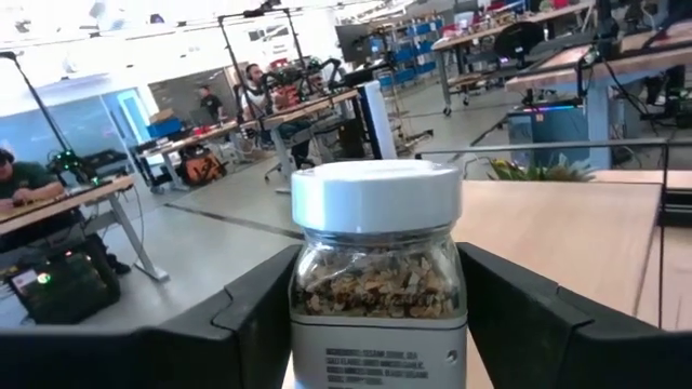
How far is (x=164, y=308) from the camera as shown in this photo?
2.291 metres

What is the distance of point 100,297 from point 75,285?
0.587 feet

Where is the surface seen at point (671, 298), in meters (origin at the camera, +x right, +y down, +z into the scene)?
(0.307, 0.096, 0.329)

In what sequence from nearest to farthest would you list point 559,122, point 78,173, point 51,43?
point 559,122
point 78,173
point 51,43

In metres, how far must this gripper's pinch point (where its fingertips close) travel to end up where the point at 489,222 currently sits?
0.180

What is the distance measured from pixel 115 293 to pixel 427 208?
9.923 feet

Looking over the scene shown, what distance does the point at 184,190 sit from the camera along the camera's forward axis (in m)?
5.128

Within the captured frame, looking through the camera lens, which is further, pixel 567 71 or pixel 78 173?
pixel 78 173

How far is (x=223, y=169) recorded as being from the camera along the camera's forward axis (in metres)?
5.101

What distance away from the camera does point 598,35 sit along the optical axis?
163.1 cm

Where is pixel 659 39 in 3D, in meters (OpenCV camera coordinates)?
(1.451, -0.739, 1.620)

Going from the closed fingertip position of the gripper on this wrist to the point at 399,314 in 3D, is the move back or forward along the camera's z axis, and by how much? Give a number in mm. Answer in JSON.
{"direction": "back", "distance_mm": 33}

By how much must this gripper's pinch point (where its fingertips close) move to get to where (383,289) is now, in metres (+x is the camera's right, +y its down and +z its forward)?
(-0.002, 0.001, -0.032)

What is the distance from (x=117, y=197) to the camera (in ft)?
8.178

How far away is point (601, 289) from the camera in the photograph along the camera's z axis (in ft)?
0.564

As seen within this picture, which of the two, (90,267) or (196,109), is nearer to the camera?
(90,267)

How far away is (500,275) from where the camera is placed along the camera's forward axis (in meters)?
0.081

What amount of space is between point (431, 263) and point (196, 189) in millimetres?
5490

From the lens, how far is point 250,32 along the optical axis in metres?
4.720

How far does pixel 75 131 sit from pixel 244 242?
9.256 feet

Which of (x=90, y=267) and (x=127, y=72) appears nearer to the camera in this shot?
(x=90, y=267)

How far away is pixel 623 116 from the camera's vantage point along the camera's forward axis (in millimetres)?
1883

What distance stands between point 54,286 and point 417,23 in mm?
4963

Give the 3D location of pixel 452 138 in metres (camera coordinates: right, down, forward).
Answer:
(1.155, -0.652, 3.879)

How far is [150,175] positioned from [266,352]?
5.270 meters

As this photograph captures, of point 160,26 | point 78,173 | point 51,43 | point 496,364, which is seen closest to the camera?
point 496,364

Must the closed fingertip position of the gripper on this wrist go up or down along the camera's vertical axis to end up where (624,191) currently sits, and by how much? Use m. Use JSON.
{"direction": "up", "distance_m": 0.023}
